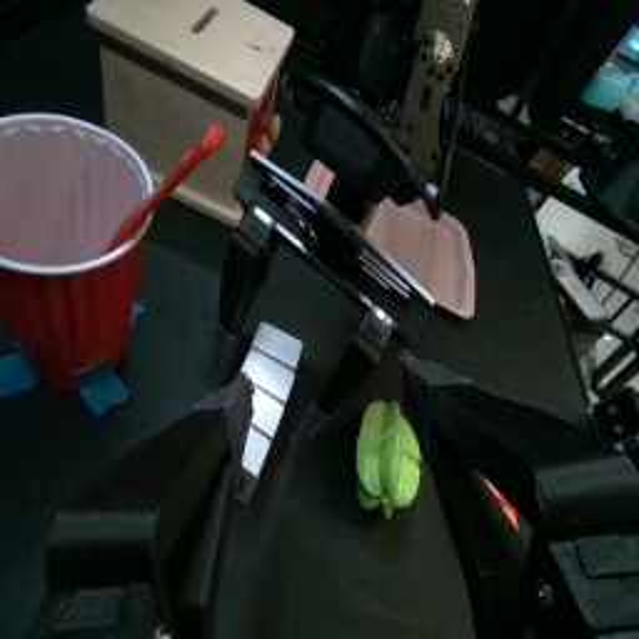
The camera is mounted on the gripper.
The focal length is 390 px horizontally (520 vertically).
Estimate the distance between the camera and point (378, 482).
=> 0.281 meters
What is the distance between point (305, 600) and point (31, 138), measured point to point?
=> 0.282 meters
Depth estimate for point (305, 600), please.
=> 0.259 meters
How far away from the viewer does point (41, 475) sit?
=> 0.250 meters
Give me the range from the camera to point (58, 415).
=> 0.270 meters
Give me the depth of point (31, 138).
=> 0.240 meters
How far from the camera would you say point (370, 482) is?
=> 0.281 meters
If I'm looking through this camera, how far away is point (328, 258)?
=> 0.253 meters
